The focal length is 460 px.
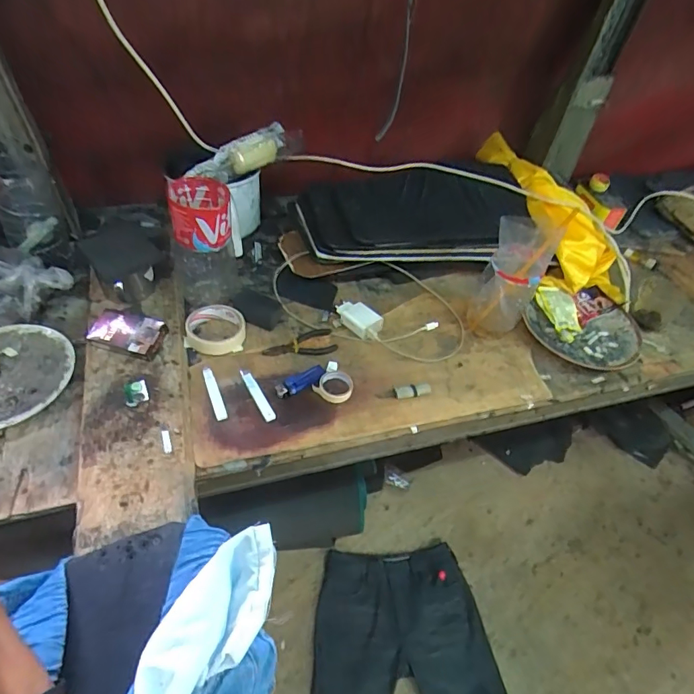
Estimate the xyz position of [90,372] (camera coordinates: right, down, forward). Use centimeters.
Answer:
(-35.1, 3.5, 62.6)

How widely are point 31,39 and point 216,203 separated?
1.275 feet

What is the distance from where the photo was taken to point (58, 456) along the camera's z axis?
1.854 feet

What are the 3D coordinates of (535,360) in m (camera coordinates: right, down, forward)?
(0.316, 0.023, 0.765)

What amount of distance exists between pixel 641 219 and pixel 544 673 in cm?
114.7

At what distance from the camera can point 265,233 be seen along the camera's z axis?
896 millimetres

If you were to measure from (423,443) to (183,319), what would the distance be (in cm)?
42.2

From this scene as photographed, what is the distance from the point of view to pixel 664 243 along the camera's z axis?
103.8 cm

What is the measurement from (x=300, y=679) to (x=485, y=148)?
1.31 meters

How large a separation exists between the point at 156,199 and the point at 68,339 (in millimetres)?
370

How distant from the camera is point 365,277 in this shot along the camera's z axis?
831 millimetres

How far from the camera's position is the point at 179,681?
32.1 cm

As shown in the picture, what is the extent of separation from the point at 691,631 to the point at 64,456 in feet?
5.28

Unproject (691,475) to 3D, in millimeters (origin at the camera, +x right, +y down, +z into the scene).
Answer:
(1164, 435, 1544)

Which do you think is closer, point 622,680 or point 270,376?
point 270,376

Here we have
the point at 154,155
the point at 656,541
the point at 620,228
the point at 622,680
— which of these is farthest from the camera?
the point at 656,541

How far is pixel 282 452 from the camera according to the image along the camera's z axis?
0.60 metres

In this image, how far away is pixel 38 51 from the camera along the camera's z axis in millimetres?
706

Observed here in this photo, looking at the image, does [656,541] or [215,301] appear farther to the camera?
[656,541]

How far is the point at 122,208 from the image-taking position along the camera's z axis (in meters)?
0.84

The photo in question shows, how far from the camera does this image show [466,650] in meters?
1.16

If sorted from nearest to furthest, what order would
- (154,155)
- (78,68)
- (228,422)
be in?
(228,422), (78,68), (154,155)

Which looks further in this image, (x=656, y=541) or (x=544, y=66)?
(x=656, y=541)
